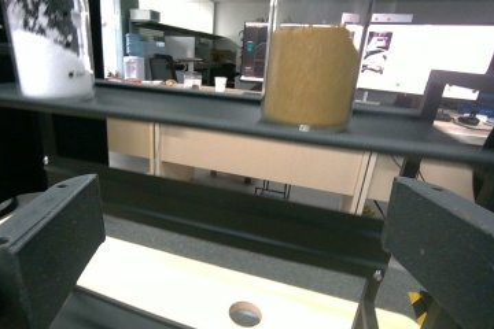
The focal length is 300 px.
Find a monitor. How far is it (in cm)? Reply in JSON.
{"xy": [255, 32], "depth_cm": 193.7}
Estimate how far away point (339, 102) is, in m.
0.16
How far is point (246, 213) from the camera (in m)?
0.27
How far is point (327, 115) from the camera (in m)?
0.17
